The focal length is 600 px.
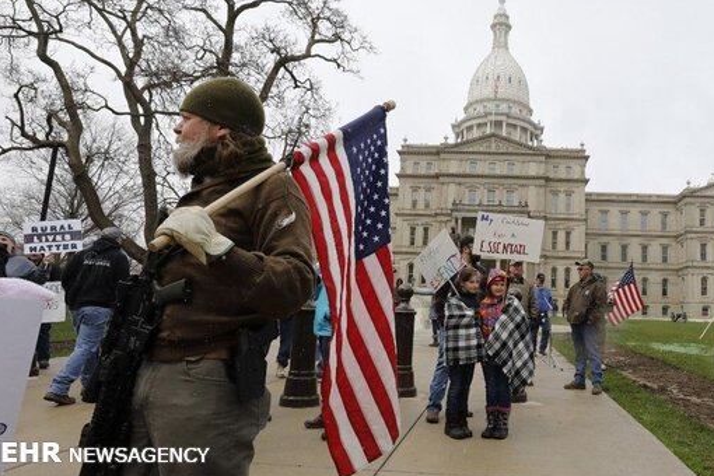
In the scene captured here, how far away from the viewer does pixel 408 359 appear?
8461mm

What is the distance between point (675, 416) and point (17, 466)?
715 centimetres

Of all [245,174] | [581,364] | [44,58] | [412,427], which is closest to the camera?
[245,174]

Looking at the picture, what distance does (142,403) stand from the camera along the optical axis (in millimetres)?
2175

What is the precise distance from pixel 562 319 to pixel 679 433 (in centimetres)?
4133

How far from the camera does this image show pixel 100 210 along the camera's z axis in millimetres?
17422

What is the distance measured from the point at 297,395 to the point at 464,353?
242 cm

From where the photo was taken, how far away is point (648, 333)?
93.4ft

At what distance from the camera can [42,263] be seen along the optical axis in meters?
11.3

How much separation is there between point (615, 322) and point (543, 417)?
993 centimetres

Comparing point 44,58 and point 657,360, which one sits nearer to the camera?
point 657,360

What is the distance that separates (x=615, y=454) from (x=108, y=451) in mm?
4692

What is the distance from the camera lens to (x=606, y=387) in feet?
32.3

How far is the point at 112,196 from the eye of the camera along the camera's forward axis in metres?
41.8

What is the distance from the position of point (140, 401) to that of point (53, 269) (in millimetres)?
10193

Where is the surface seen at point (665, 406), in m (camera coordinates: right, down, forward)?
(4.24, 2.32, 8.13)

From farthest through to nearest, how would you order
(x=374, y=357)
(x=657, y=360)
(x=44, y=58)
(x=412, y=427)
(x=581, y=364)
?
(x=44, y=58), (x=657, y=360), (x=581, y=364), (x=412, y=427), (x=374, y=357)

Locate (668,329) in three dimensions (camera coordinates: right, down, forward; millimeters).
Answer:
(18247, 5373, 34621)

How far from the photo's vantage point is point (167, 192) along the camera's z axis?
23366mm

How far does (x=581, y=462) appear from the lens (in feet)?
16.8

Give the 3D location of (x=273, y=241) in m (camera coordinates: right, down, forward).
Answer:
(-0.30, 0.01, 2.22)

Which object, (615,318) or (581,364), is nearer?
(581,364)

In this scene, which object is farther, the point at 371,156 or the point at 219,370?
the point at 371,156
